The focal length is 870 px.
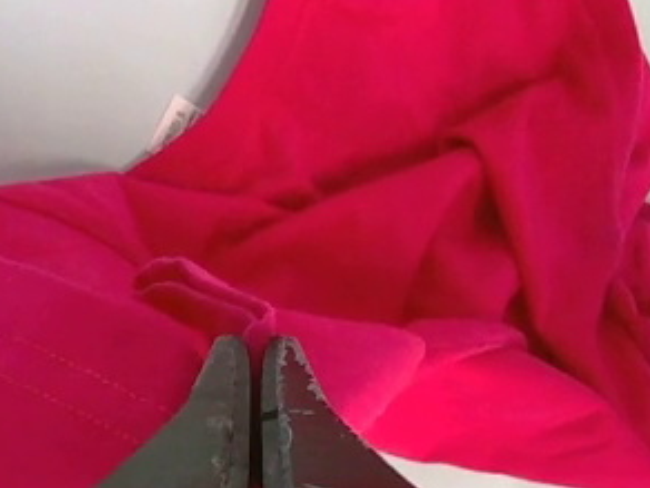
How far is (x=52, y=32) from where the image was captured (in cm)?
28.4

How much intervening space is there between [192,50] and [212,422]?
23.9 cm

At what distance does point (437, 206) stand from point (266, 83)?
94mm

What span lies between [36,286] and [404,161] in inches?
9.91

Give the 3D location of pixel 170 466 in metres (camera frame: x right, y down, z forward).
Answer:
(-0.016, 0.023, 0.088)

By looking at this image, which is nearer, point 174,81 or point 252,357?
point 252,357

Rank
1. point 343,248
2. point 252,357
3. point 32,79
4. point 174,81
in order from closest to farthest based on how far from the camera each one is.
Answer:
point 252,357, point 32,79, point 174,81, point 343,248

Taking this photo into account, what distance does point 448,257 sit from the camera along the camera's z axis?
37.7cm

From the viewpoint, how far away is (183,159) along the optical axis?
32.0 centimetres

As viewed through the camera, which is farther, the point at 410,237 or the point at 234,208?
the point at 410,237

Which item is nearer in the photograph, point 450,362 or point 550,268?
point 450,362

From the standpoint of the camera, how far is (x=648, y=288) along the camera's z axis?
0.470 metres

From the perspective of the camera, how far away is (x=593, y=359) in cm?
39.4

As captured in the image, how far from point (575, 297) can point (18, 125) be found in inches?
9.92

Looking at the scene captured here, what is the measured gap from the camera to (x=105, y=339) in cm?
14.9

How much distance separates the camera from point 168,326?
15.0 centimetres

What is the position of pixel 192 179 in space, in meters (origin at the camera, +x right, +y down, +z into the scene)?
(-0.050, -0.024, 0.323)

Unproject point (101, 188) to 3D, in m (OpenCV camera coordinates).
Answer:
(-0.073, -0.018, 0.281)

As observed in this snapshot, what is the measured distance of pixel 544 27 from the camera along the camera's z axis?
1.369 ft

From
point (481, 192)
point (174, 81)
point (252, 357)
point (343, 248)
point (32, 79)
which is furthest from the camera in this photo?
point (481, 192)

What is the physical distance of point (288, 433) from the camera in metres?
0.098

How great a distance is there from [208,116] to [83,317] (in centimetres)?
18.0

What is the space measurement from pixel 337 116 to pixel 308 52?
1.19 inches
